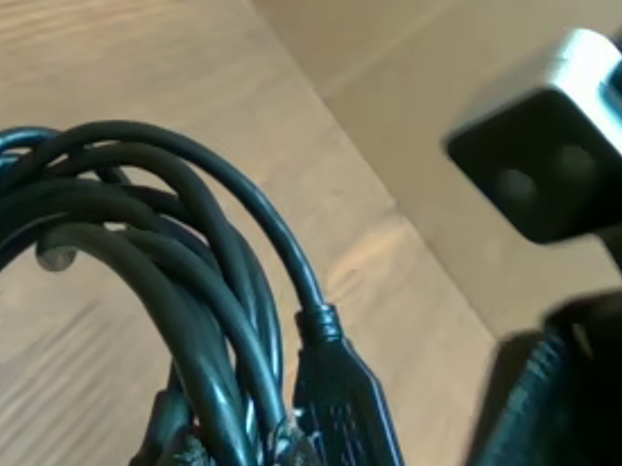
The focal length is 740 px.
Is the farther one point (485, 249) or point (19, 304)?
point (485, 249)

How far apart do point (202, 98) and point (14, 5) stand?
0.203m

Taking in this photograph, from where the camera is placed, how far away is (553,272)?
90.1cm

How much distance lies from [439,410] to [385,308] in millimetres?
117

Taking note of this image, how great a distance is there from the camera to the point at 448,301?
91.3cm

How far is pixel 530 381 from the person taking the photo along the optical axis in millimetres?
184

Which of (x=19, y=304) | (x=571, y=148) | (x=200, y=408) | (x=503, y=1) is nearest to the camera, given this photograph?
(x=200, y=408)

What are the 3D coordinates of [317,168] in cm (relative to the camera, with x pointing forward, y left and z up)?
(83.2, -0.7, 7.3)

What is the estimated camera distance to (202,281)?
0.103 metres

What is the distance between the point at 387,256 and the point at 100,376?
0.446 meters

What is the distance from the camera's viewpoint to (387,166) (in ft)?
3.051

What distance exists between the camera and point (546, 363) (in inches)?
7.40

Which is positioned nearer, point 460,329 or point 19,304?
point 19,304

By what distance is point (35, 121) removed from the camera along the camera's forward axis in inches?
21.26

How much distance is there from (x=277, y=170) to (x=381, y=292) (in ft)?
0.570

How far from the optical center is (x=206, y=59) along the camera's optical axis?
76.6 centimetres

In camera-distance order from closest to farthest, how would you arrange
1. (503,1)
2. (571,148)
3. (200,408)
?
(200,408) < (571,148) < (503,1)

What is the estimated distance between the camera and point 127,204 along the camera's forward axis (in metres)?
0.116

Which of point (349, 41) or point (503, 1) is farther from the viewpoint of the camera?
point (349, 41)

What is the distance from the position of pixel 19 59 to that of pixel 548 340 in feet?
1.618

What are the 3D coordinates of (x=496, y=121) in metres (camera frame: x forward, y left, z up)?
(0.177, -0.044, 0.027)

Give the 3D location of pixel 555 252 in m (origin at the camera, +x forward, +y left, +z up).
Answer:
(0.889, -0.286, -0.022)

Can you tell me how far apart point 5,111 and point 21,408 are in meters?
0.222
